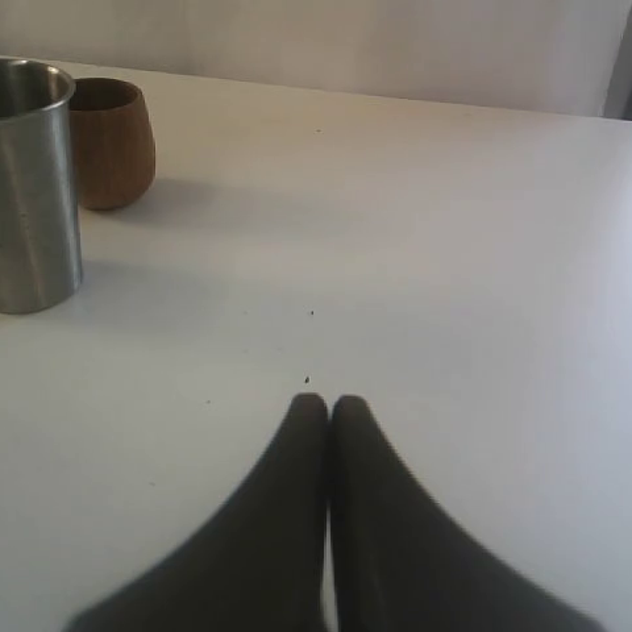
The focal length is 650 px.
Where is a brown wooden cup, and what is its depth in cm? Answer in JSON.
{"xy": [108, 112], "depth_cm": 41.3}
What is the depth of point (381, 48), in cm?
67.2
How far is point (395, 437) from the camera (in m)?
0.308
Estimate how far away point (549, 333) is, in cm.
38.2
